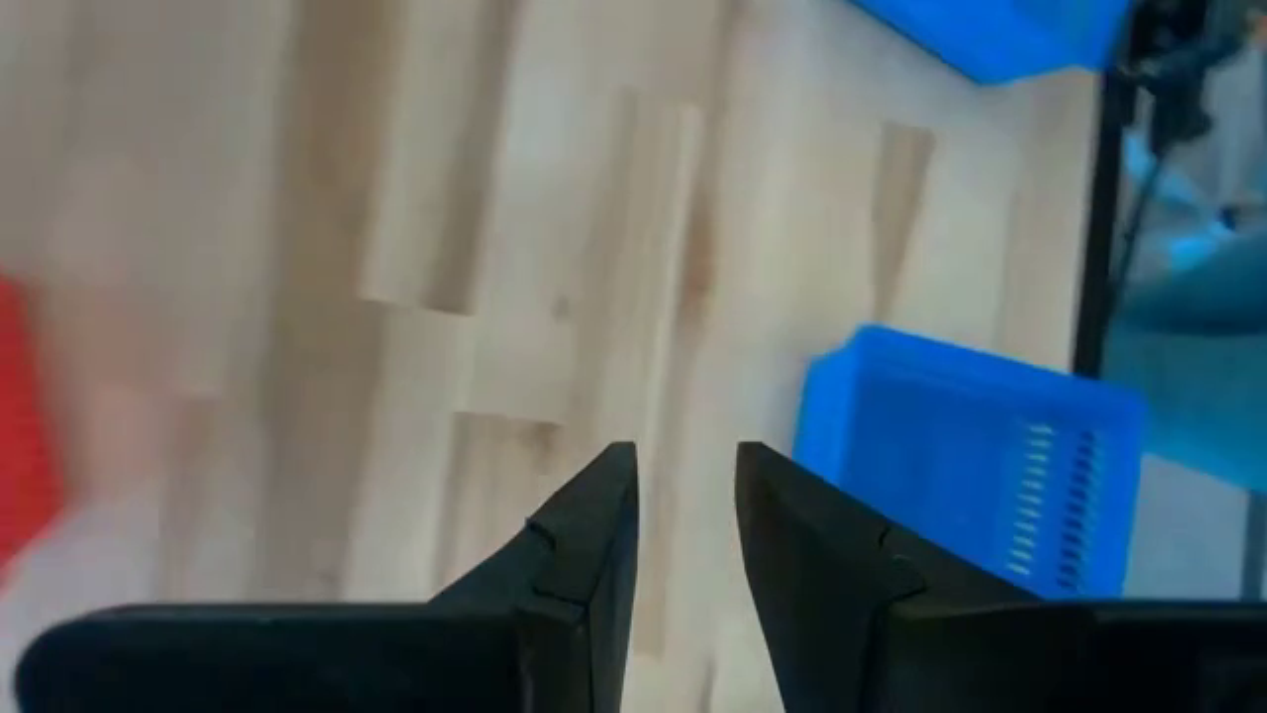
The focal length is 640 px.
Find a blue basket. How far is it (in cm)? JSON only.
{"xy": [982, 444], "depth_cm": 33.5}
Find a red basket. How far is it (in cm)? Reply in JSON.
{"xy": [28, 472], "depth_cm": 22.6}
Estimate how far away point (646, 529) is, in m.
0.291
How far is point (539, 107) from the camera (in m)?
0.280
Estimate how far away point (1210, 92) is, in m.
0.350
